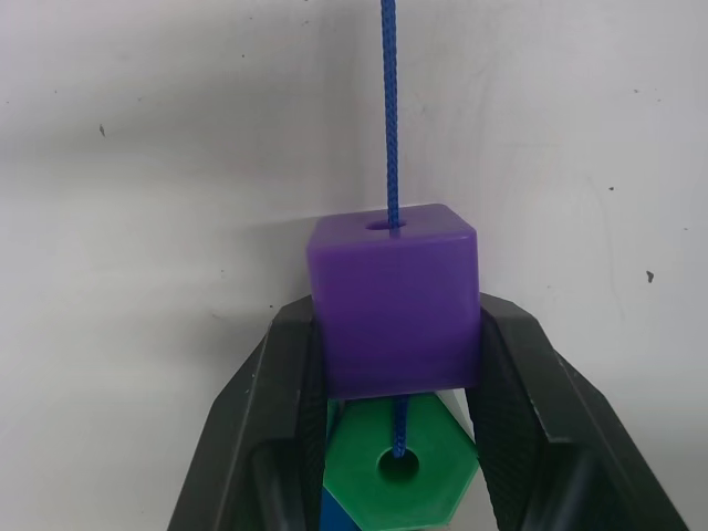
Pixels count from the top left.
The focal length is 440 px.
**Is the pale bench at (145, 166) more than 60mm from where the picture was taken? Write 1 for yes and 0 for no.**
1

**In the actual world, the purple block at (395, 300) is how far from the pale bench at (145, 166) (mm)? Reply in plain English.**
My estimate is 61mm.

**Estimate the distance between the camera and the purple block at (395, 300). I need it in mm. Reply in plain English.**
74mm from the camera.

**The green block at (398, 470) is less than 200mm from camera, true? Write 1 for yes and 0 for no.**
1

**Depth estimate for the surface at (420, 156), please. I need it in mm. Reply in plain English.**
91mm from the camera.

